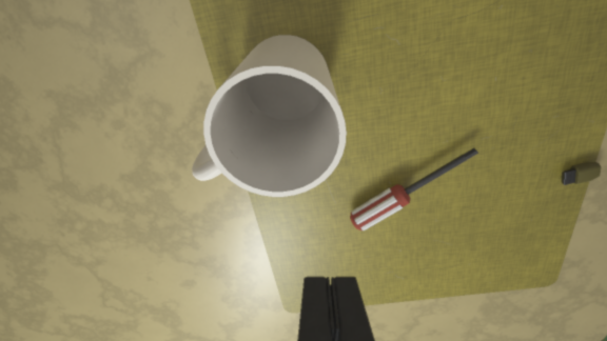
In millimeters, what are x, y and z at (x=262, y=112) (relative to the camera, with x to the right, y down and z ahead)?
(-33, -47, 249)

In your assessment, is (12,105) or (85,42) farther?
(12,105)

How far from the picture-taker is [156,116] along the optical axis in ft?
0.844

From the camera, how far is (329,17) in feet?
0.717

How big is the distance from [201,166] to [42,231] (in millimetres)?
263

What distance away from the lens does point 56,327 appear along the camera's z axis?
1.314 feet

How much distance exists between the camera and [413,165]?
27.9 centimetres

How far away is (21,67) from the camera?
0.778ft

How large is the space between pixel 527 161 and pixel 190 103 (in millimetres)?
294

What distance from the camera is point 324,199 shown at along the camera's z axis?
29.8 cm

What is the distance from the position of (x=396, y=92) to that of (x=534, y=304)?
0.327 meters

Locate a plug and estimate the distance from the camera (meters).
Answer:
(581, 173), 0.272 meters

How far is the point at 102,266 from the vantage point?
34.5 centimetres

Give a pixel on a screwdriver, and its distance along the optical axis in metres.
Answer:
(398,196), 0.273 metres

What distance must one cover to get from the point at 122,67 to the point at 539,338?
56.0cm

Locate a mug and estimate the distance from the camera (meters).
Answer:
(274, 121), 0.246 meters

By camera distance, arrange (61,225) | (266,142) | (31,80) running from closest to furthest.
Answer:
(266,142) → (31,80) → (61,225)

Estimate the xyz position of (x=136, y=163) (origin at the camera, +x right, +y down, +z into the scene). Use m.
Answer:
(-0.151, -0.006, 0.280)

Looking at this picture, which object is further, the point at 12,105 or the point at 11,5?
the point at 12,105

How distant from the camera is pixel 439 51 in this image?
0.756ft
